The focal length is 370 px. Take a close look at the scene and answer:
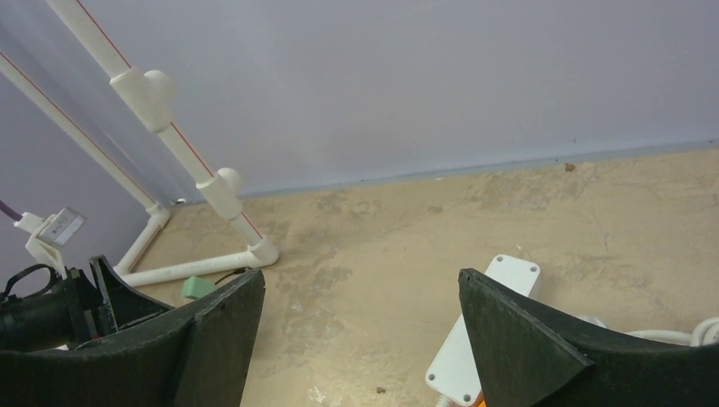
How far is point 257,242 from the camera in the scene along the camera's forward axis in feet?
1.810

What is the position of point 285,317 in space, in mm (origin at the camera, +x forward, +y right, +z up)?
(498, -110, -147)

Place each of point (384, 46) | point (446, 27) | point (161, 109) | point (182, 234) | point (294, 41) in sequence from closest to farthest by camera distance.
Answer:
point (161, 109)
point (446, 27)
point (384, 46)
point (294, 41)
point (182, 234)

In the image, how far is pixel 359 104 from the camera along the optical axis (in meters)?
0.578

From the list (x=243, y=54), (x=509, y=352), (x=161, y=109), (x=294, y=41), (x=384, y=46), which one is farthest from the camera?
(x=243, y=54)

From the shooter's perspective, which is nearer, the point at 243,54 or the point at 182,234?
the point at 243,54

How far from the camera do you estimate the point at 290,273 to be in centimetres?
55.8

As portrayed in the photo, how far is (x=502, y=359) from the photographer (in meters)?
0.101

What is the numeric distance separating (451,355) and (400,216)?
246mm

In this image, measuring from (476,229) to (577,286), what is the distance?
13.9 cm

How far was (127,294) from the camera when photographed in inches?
15.02

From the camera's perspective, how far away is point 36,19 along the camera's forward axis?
2.107ft

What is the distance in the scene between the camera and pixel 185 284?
1.931 feet

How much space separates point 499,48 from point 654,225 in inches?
10.58

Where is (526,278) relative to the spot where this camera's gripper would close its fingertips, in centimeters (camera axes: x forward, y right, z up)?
(21.9, 16.2, -4.4)

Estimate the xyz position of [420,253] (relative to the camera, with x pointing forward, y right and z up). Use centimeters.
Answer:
(48.7, 7.2, -5.9)

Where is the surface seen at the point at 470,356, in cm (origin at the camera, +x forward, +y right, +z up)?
(33.4, 9.5, -13.5)

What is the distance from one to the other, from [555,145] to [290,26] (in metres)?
0.414

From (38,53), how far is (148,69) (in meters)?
0.238

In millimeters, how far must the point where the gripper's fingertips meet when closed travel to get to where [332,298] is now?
356

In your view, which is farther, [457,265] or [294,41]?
[294,41]

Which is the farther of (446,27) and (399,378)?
(446,27)

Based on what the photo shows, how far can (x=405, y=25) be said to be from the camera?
0.471 m

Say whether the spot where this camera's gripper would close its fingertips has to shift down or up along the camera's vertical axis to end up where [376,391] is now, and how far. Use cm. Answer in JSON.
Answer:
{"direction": "down", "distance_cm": 16.2}

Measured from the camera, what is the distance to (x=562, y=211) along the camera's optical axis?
446 millimetres

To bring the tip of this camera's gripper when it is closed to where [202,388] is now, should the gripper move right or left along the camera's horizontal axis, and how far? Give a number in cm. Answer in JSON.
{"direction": "left", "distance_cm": 3.9}

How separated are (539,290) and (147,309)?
41.6 cm
